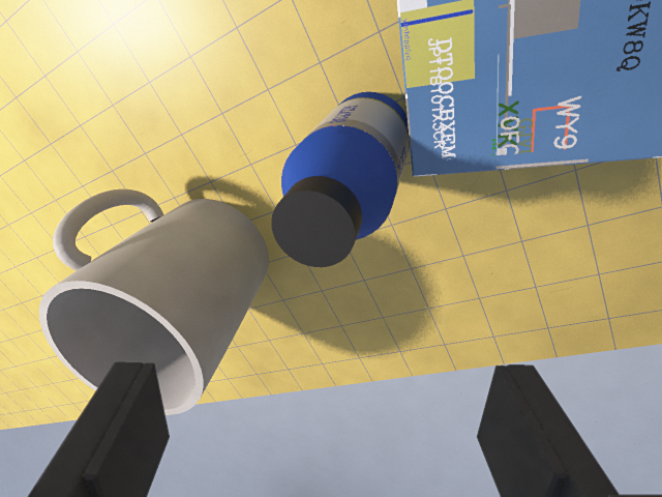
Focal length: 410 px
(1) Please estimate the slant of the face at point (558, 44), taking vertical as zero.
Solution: 90 deg
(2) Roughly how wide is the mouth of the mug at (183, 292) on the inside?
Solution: 9 centimeters
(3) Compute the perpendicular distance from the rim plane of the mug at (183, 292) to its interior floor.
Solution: 10 centimeters
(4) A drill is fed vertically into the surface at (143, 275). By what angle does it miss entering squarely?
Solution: 87 deg
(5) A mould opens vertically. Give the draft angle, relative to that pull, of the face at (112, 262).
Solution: 3 deg
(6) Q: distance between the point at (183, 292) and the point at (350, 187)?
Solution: 11 centimeters
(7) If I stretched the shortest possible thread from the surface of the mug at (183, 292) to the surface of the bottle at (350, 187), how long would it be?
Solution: 7 centimeters
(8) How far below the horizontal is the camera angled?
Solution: 55 deg
